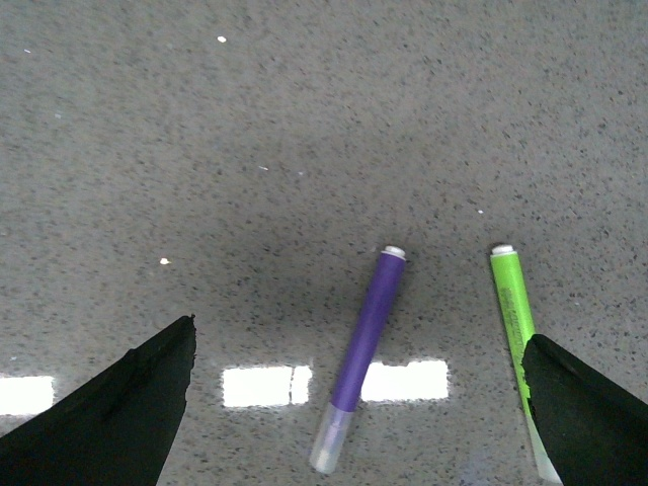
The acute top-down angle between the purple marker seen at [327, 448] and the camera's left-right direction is 70 degrees.
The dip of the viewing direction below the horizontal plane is 81 degrees.
